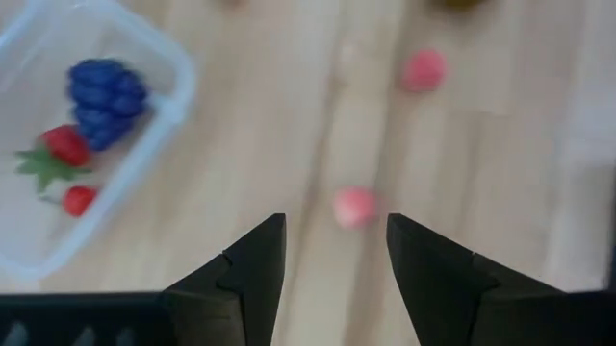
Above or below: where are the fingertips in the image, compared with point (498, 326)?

above

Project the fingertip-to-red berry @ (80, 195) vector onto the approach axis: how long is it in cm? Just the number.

10.6

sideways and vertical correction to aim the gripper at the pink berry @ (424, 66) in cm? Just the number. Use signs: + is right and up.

(+7.0, +5.3)

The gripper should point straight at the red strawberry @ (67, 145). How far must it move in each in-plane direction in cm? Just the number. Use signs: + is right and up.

(-18.5, +0.0)

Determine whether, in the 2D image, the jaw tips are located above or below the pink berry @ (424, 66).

below

